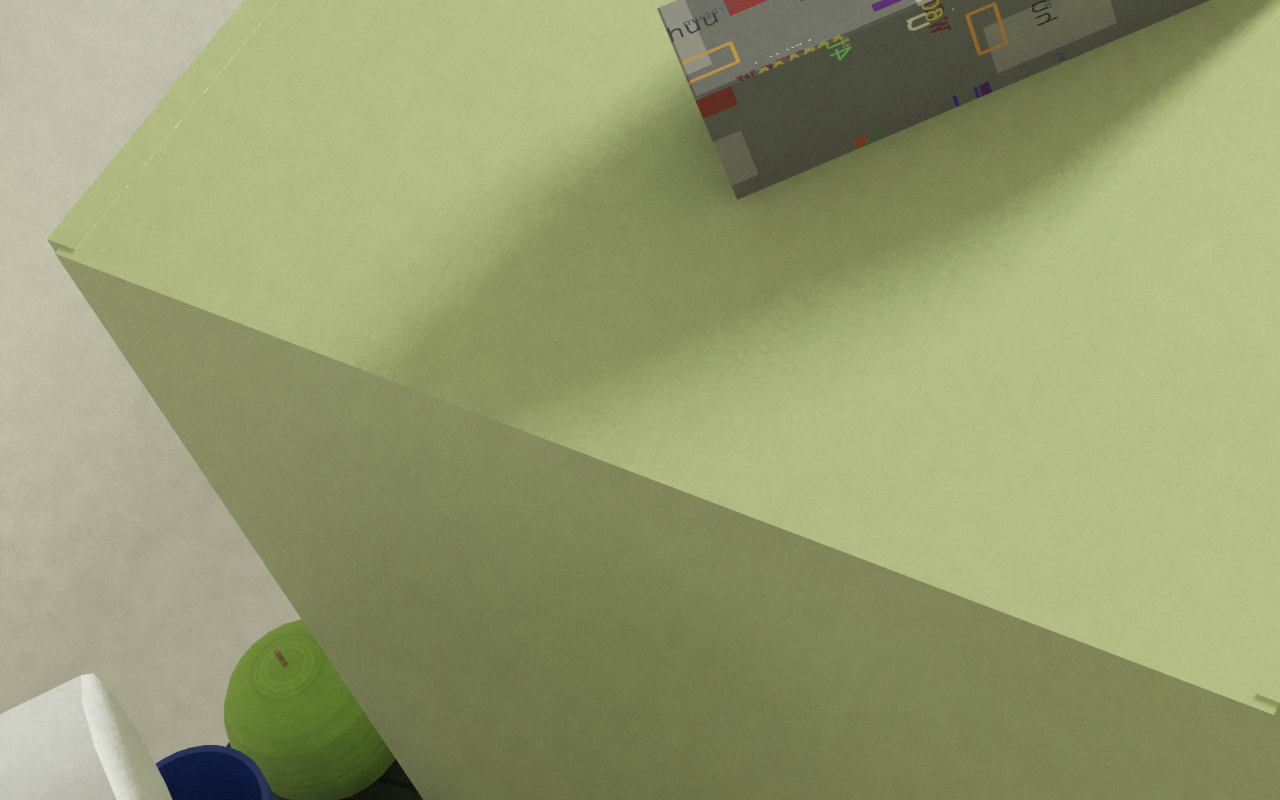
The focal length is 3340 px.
Camera-to-spot at [726, 198] range?
(a) 99 centimetres (b) 189 centimetres (c) 52 centimetres
a
does the spot at [151, 191] exceed 50 centimetres in distance from the camera
(a) No (b) Yes
b
What distance is the spot at [704, 518] from the camera at?
(a) 61 centimetres (b) 94 centimetres (c) 144 centimetres
b
I'm trying to figure out if the spot at [982, 164] or the spot at [214, 496] is closer to the camera. Which?
(a) the spot at [982, 164] (b) the spot at [214, 496]
a
From the camera's viewpoint, is the spot at [877, 645] closer in than the spot at [425, 704]?
(a) Yes (b) No
a
